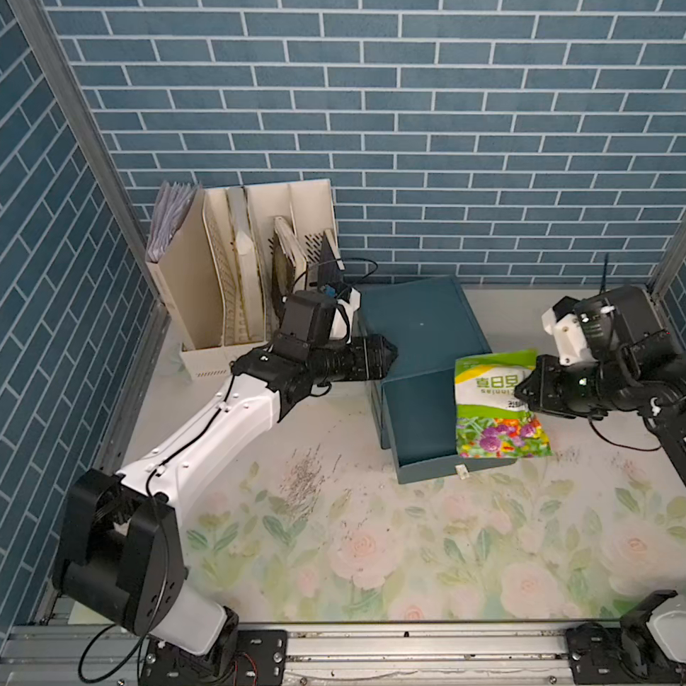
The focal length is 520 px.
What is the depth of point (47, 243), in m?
0.858
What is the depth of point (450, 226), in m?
1.132
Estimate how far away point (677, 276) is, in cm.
121.8
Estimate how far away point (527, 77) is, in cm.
89.8
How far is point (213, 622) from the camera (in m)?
0.633
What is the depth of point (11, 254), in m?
0.778
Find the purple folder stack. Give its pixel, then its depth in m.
(173, 204), 0.951 m
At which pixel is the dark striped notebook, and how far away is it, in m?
(317, 246), 1.175 m
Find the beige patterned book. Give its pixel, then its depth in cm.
(289, 257), 98.6 cm
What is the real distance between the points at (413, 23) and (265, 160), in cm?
37.4
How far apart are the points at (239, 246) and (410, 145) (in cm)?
37.5
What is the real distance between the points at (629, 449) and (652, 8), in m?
0.700
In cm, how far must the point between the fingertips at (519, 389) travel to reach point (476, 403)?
6.2
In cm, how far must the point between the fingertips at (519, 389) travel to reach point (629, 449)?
17.4
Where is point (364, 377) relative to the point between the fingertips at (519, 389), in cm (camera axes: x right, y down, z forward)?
-21.3, -1.3, 3.3
